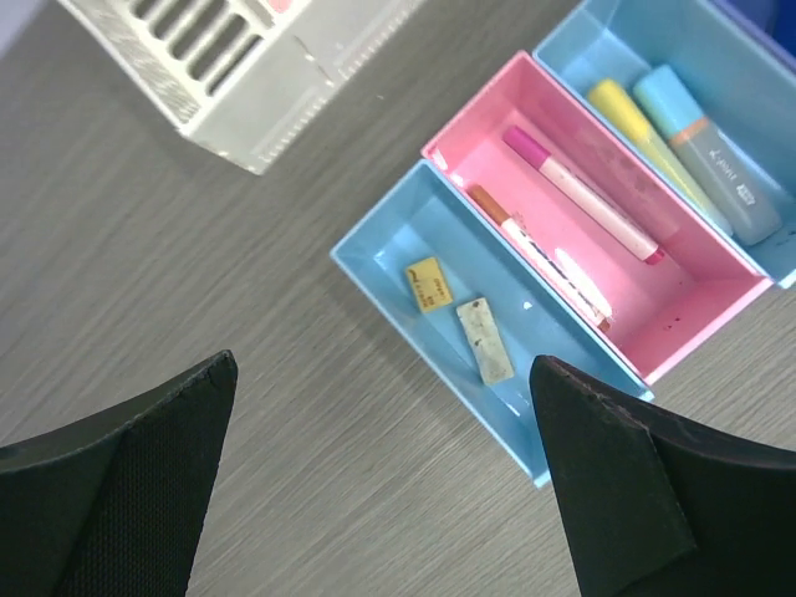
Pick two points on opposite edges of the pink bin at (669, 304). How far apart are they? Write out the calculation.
Physical size ~ 16.8 cm
Edge pixels: (475, 98), (710, 334)
Size in pixels = sqrt((710 - 475)**2 + (334 - 98)**2) = 333 px
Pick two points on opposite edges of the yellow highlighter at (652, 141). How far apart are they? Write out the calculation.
Physical size ~ 9.6 cm
Edge pixels: (596, 85), (709, 198)
Size in pixels = sqrt((709 - 596)**2 + (198 - 85)**2) = 160 px
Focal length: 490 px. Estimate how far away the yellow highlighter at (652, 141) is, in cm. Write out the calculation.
Depth = focal length * physical size / size in pixels = 490 * 9.6 / 160 = 29.4 cm
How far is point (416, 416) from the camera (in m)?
0.335
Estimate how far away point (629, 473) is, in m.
0.091
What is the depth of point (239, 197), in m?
0.361
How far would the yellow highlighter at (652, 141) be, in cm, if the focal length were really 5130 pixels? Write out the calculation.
Depth = focal length * physical size / size in pixels = 5130 * 9.6 / 160 = 307.8 cm
